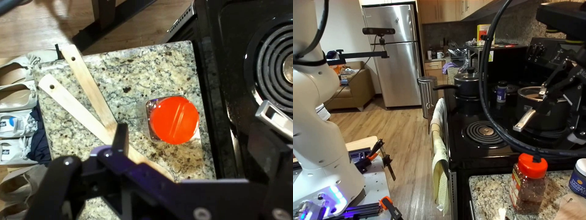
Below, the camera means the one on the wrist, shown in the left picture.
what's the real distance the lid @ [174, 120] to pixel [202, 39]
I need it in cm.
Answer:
That's roughly 19.5 centimetres.
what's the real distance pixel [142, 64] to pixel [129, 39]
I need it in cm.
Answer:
That's roughly 89.9 centimetres.
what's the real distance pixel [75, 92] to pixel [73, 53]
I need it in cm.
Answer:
That's roughly 6.3 centimetres.
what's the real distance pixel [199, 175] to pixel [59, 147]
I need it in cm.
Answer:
That's roughly 25.3 centimetres.
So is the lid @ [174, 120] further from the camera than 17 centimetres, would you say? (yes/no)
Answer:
Yes.
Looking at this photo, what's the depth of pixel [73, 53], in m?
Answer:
0.375 metres or so.
